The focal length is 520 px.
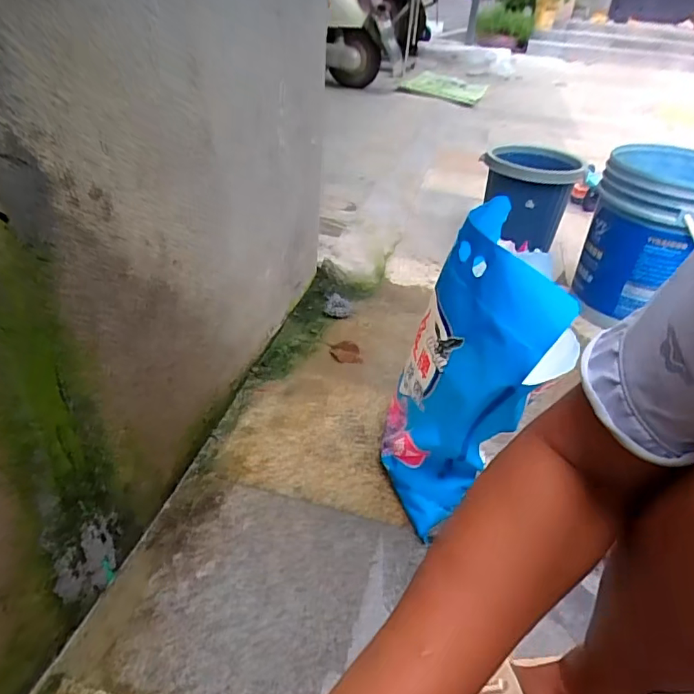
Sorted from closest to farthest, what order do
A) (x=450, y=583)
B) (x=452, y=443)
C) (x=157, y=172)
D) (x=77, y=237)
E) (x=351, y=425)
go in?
(x=450, y=583) → (x=77, y=237) → (x=157, y=172) → (x=452, y=443) → (x=351, y=425)

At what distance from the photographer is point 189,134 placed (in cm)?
60.5

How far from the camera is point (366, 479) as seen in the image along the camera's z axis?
810 millimetres

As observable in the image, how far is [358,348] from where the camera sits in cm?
109.7

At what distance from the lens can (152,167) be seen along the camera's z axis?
0.556 m

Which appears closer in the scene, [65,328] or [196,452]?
[65,328]

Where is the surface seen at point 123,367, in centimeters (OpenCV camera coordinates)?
(-25.1, 2.3, 58.2)

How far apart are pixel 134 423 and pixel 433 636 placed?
478 millimetres

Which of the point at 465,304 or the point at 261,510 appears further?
the point at 261,510

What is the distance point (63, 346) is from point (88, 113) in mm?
210

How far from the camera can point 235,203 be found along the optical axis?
0.794m

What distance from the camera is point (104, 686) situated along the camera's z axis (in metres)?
0.554

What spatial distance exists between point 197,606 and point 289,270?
2.204ft

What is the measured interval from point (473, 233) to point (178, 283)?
0.368 meters

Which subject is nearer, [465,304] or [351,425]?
[465,304]

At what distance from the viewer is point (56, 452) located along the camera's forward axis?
50.6cm

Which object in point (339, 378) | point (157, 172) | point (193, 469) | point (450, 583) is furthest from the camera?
point (339, 378)

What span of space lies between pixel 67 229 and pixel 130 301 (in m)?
0.123

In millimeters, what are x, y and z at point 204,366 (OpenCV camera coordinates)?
(-216, 30, 787)

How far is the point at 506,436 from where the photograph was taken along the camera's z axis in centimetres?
70.5

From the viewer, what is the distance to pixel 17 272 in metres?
0.419

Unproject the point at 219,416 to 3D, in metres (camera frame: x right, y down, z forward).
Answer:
(-0.216, 0.117, 0.876)

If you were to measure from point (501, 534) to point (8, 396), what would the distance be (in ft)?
1.316
